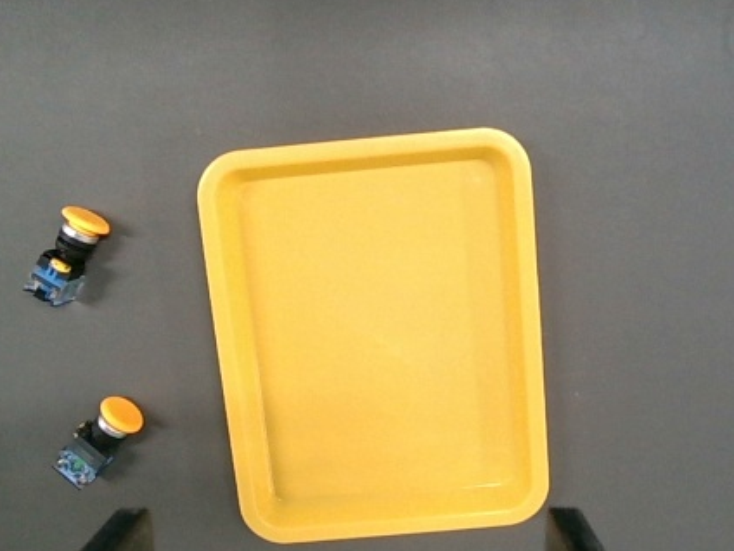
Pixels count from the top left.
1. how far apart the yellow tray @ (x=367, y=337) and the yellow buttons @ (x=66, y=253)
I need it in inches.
About 10.1 inches
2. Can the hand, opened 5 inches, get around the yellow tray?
Nope
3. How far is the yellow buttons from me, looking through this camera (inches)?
About 21.4 inches
